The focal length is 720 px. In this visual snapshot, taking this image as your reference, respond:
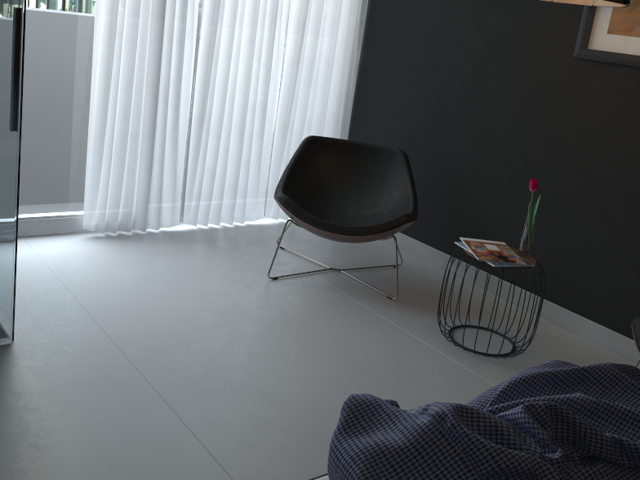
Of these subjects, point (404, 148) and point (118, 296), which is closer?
point (118, 296)

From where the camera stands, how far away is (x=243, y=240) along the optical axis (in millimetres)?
4373

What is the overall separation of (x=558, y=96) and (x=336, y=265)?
4.94ft

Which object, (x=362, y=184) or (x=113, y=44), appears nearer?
(x=113, y=44)

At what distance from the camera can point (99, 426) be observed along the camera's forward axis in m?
2.37

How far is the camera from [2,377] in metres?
2.55

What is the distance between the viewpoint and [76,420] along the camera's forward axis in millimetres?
2378

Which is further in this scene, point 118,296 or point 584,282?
point 584,282

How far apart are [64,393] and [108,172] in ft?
5.74

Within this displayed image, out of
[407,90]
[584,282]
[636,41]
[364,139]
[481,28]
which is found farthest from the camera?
[364,139]

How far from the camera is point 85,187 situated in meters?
3.94

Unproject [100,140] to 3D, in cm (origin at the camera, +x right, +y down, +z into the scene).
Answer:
(-120, -55, 389)

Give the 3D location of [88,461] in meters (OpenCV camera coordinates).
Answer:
(-0.70, 0.67, 2.19)

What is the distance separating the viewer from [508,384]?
1.77m

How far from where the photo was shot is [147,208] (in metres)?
4.19

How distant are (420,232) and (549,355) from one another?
1310 mm

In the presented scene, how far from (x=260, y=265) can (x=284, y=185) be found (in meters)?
0.46

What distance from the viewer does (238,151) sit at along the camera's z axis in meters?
4.45

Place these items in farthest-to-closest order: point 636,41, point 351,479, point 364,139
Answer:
point 364,139 → point 636,41 → point 351,479

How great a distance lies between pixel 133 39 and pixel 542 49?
2.16m

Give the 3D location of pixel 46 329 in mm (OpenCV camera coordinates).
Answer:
(-1122, 365, 2938)

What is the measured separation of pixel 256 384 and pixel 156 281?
3.43 ft

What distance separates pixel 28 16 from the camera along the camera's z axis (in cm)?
359
